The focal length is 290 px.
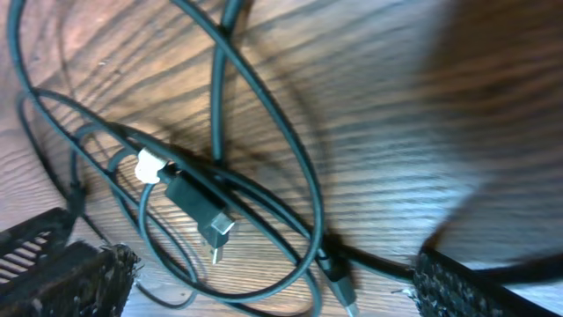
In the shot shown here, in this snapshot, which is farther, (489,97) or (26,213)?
(26,213)

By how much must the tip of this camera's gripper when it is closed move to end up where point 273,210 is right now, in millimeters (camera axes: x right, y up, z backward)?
(-2, 14, -18)

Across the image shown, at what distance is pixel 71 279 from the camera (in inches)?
2.73

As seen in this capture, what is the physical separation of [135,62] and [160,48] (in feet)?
0.050

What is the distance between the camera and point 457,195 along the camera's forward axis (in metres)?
0.079

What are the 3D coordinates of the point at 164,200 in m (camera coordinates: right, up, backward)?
(-0.060, -0.023, -0.151)

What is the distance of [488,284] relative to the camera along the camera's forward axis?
0.067 metres

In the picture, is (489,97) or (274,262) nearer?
(489,97)

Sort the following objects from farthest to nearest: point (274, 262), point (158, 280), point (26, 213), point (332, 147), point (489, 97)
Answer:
point (26, 213), point (158, 280), point (274, 262), point (332, 147), point (489, 97)

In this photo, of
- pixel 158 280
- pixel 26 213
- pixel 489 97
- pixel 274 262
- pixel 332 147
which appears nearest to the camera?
pixel 489 97

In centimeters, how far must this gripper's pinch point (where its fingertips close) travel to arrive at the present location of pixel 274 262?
4.7

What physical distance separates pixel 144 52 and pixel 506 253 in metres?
0.131

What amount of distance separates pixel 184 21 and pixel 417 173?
81 millimetres

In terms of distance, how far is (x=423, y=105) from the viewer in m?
0.069

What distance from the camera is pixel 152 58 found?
0.098 m

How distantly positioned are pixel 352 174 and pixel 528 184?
43 millimetres

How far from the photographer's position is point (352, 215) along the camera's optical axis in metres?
0.099

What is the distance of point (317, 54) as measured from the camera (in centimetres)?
7.3

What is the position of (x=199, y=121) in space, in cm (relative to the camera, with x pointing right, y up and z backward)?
(-3.0, 1.3, -10.6)

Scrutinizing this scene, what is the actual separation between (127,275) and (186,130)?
5.4 cm

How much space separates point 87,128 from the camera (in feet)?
0.466

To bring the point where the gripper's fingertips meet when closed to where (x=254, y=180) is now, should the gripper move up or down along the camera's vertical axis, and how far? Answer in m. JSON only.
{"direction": "up", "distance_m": 0.026}

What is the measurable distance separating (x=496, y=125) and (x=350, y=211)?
1.95 inches

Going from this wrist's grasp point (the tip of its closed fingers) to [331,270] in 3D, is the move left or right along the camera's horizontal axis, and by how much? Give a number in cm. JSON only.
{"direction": "right", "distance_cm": 2.1}

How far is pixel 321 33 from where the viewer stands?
0.070m

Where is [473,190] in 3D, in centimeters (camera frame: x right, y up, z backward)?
(5.2, -0.9, -7.6)

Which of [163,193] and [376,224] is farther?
[163,193]
